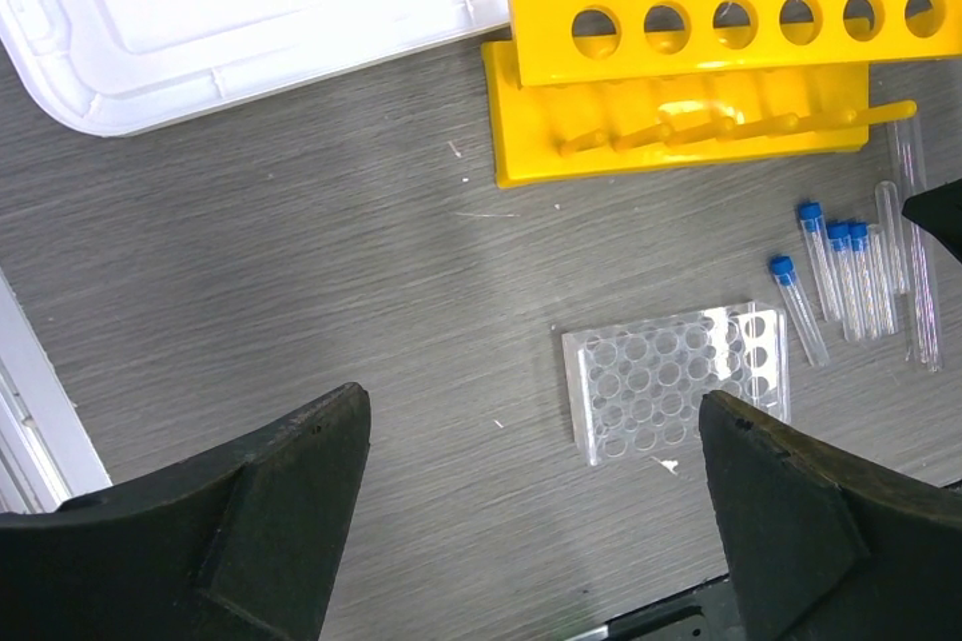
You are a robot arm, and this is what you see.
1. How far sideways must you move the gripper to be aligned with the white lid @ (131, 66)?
199 millimeters to the left
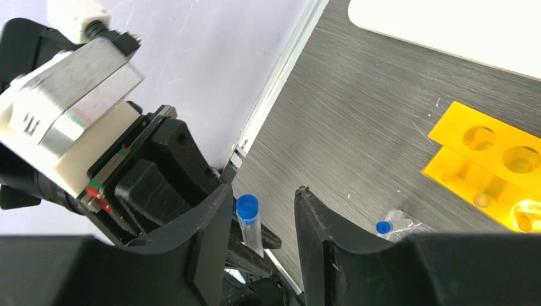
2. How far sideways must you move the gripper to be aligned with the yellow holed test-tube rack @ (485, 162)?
185 millimeters to the right
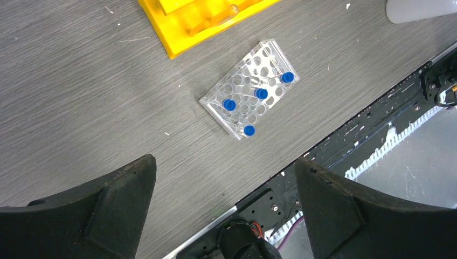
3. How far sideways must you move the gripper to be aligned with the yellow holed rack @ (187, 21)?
49 millimeters to the left
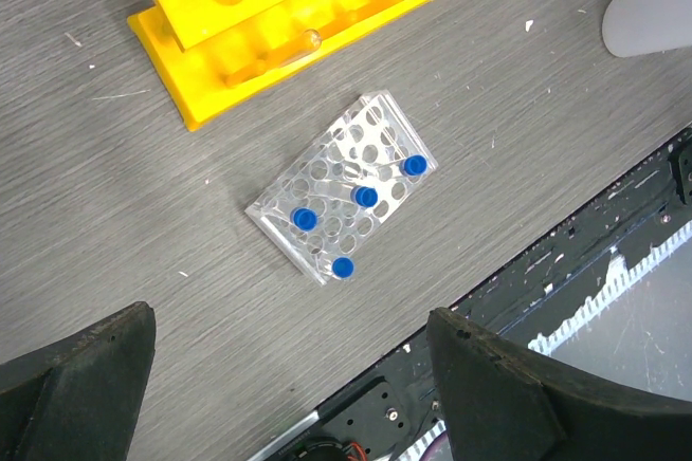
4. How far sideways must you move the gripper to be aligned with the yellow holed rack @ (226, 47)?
43 millimeters to the left
